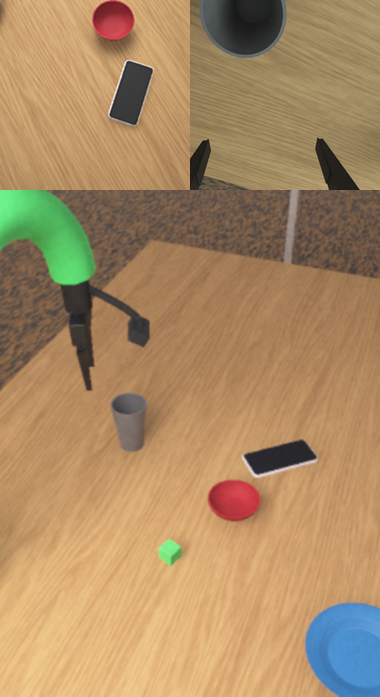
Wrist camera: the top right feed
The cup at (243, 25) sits 24 centimeters from the camera.
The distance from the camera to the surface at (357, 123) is 36 centimeters.
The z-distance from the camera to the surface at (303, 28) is 27 centimeters.
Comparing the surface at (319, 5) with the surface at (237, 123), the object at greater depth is the surface at (237, 123).
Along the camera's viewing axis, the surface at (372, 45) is 29 centimeters out.
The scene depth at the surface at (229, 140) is 37 centimeters.
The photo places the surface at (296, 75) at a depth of 31 centimeters.
